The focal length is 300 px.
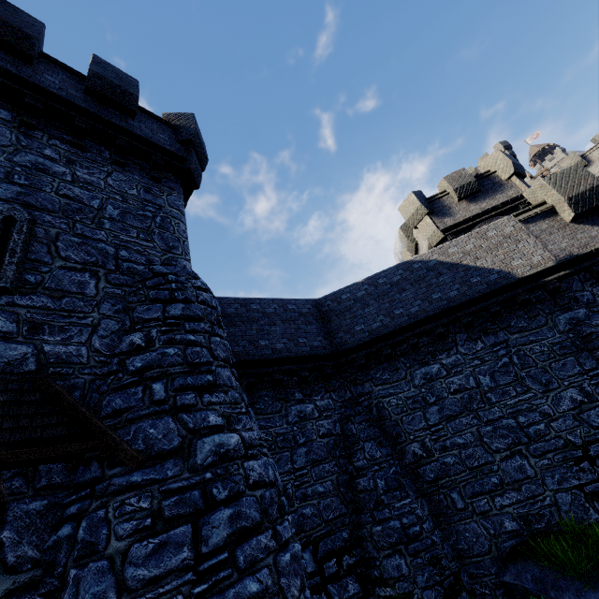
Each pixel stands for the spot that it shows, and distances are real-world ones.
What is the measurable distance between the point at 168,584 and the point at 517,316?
11760 millimetres

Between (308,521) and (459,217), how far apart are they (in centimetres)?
1640

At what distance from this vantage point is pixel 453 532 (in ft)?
28.0

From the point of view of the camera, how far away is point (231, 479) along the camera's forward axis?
186 inches

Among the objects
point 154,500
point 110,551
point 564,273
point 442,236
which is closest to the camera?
point 110,551

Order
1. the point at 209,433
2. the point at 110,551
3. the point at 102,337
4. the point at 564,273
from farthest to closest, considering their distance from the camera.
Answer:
1. the point at 564,273
2. the point at 102,337
3. the point at 209,433
4. the point at 110,551

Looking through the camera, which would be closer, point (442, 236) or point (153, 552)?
point (153, 552)

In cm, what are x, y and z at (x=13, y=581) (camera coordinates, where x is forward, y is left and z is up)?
(349, 333, -329)

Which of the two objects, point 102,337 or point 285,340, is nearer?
point 102,337

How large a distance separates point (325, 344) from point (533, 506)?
746cm

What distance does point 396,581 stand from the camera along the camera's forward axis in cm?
724

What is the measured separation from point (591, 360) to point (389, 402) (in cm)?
621

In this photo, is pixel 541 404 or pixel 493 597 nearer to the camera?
pixel 493 597

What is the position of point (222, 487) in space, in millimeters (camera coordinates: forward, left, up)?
(4555, 1174, -2854)

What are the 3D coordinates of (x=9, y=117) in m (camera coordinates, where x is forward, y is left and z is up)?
(7.22, 6.99, 4.39)

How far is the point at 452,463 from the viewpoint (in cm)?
922

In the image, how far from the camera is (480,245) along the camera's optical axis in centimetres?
1145

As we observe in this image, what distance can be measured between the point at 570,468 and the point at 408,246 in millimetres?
14778

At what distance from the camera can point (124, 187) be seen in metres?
8.35

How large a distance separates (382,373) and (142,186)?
10.0 m

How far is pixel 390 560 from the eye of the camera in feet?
24.7

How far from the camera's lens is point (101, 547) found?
12.1 feet

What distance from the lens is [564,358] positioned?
948cm
